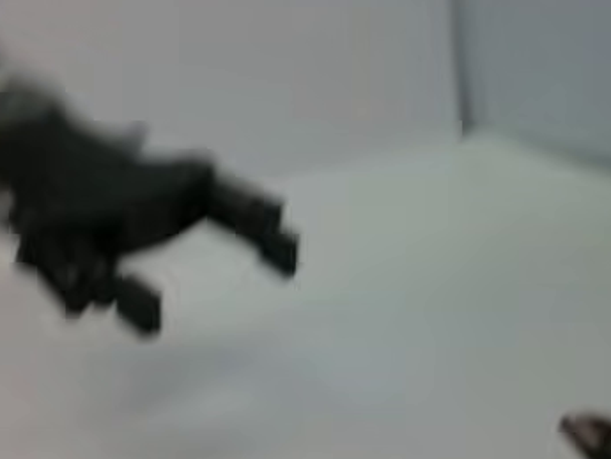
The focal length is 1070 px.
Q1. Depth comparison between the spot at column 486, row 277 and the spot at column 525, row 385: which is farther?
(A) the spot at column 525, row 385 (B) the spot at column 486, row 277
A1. B

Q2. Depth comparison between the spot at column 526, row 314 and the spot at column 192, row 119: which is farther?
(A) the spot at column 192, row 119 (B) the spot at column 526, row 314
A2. A

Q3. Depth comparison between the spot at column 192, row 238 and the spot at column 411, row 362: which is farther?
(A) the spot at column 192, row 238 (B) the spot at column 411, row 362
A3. A

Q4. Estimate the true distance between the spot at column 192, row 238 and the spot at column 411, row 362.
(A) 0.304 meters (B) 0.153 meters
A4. A

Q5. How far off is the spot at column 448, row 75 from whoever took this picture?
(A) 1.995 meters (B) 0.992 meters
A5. B

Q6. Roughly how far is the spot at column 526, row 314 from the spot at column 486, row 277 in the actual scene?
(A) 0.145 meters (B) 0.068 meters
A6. B

